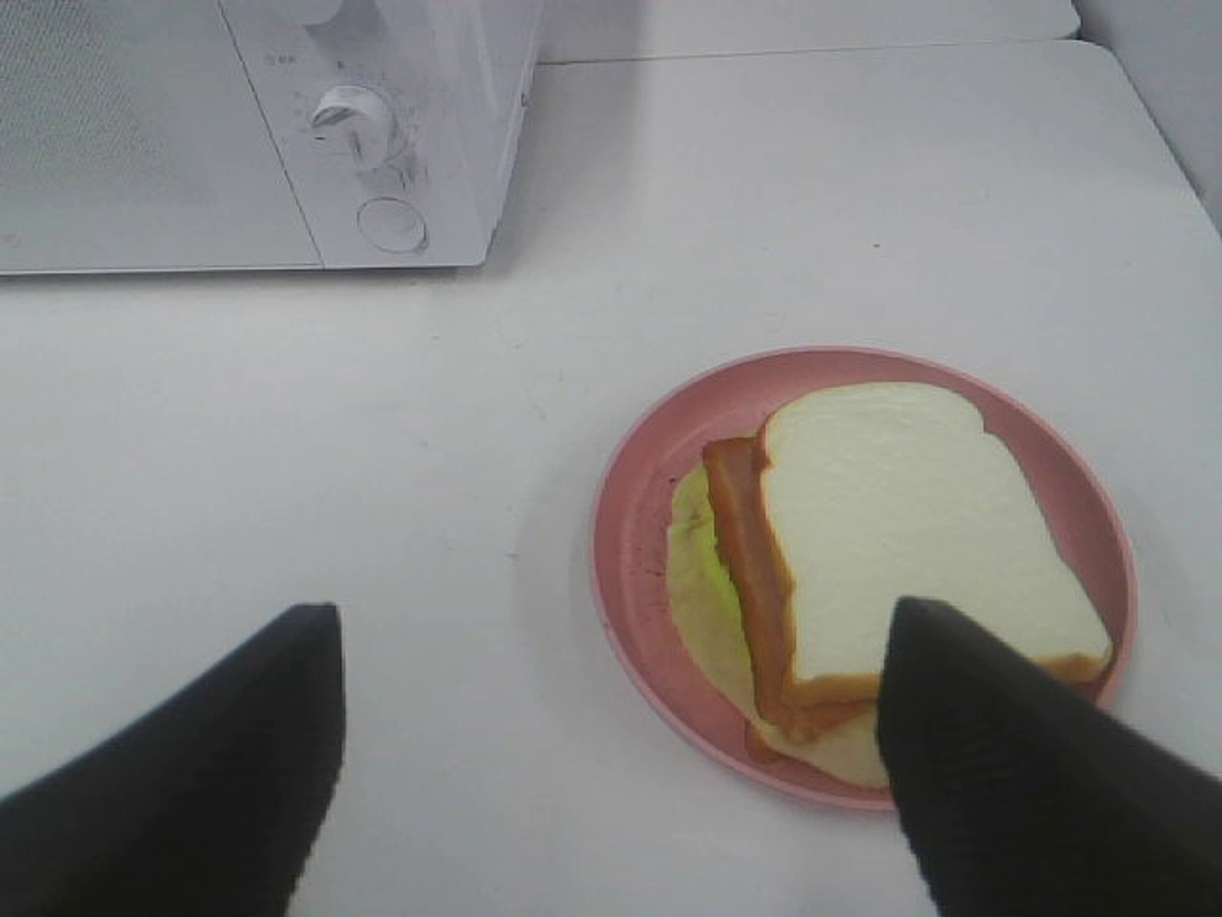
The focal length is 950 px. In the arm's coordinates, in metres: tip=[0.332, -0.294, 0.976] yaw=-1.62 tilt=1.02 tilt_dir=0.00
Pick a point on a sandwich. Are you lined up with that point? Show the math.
Sandwich: pixel (898, 554)
Going straight down, the gripper lands: below the picture
Offset right in the picture ~ 0.094 m
Offset up in the picture ~ 0.122 m
Picture right, in the arm's axes = (cos(yaw), sin(yaw)) = (cos(-1.62), sin(-1.62)) = (-0.049, -0.999)
Picture up, in the arm's axes = (-sin(yaw), cos(yaw)) = (0.999, -0.049)
Move = offset right * picture right + offset up * picture up = 0.094 * (-0.049, -0.999) + 0.122 * (0.999, -0.049) = (0.117, -0.100) m
New position = tip + move = (0.332, -0.294) + (0.117, -0.100) = (0.449, -0.394) m
Distance to move = sqrt(0.117**2 + (-0.100)**2) = 0.154 m
Lined up (within 0.02 m)? 0.154 >= 0.02, so no
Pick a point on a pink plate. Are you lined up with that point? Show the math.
Pink plate: pixel (640, 488)
Going straight down, the gripper lands: below the picture
Offset right in the picture ~ 0.001 m
Offset up in the picture ~ 0.184 m
Picture right, in the arm's axes = (cos(yaw), sin(yaw)) = (cos(-1.62), sin(-1.62)) = (-0.049, -0.999)
Picture up, in the arm's axes = (-sin(yaw), cos(yaw)) = (0.999, -0.049)
Move = offset right * picture right + offset up * picture up = 0.001 * (-0.049, -0.999) + 0.184 * (0.999, -0.049) = (0.184, -0.010) m
New position = tip + move = (0.332, -0.294) + (0.184, -0.010) = (0.516, -0.304) m
Distance to move = sqrt(0.184**2 + (-0.010)**2) = 0.184 m
Lined up (within 0.02 m)? 0.184 >= 0.02, so no
